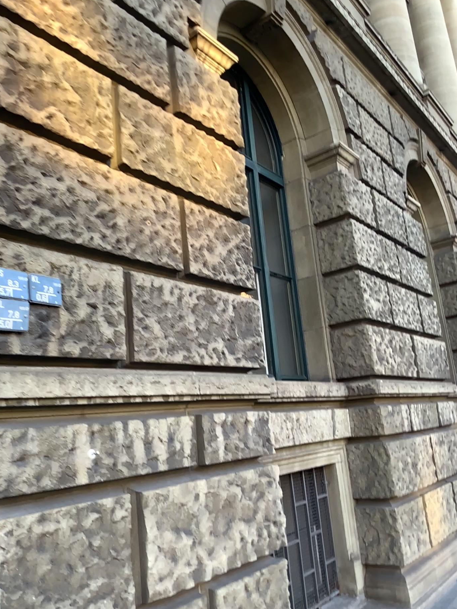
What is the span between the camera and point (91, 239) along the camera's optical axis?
94.9 inches

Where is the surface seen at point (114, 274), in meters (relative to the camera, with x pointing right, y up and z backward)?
(-0.54, 0.14, -2.48)

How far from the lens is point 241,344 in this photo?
10.4ft

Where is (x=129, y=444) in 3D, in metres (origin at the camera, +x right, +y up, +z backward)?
(-0.43, -0.61, -2.34)

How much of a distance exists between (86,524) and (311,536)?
2.70 m

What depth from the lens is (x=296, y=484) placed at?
427cm

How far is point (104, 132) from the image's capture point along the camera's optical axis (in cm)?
263

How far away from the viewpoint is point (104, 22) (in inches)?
109

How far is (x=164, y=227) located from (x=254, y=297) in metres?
0.81

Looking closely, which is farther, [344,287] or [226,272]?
[344,287]

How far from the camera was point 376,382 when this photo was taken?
4839 mm

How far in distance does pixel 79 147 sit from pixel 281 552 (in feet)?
8.01

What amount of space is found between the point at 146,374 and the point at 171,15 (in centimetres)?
233

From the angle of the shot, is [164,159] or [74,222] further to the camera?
[164,159]

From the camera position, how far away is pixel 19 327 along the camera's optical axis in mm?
2005

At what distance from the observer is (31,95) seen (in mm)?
2308

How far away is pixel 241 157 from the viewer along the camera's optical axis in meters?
3.62

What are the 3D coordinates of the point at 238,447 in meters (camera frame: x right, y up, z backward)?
(0.06, -0.79, -2.94)

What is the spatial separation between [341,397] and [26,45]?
3.46m

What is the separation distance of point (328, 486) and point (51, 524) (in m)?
3.01

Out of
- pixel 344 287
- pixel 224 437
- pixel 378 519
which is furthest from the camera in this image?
pixel 344 287

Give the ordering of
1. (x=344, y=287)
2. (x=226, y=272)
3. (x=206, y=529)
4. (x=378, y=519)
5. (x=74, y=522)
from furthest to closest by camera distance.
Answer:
(x=344, y=287) → (x=378, y=519) → (x=226, y=272) → (x=206, y=529) → (x=74, y=522)

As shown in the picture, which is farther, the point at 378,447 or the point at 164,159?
the point at 378,447
